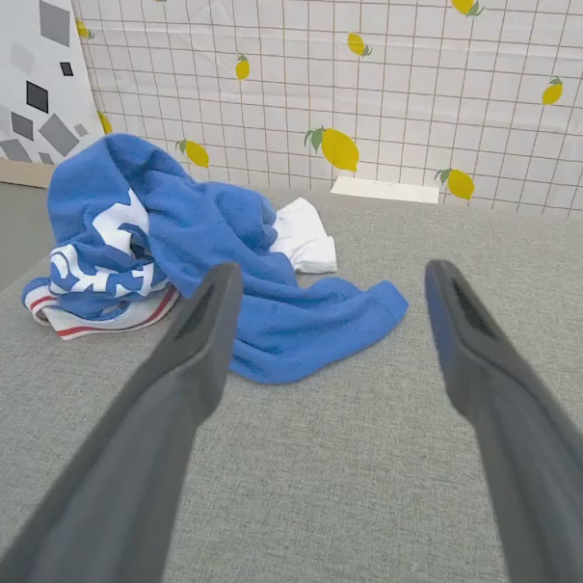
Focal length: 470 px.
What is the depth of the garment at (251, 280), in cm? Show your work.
Physical size ≈ 23.6 cm
Opposite edges: (48, 199), (385, 335)
Size in pixels = sqrt((385 - 48)^2 + (335 - 199)^2) = 363 px
Distance = focal length * physical size / size in pixels = 470 * 23.6 / 363 = 30.6 cm
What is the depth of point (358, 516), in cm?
21.4
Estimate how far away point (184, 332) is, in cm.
8.8
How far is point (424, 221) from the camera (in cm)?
44.2
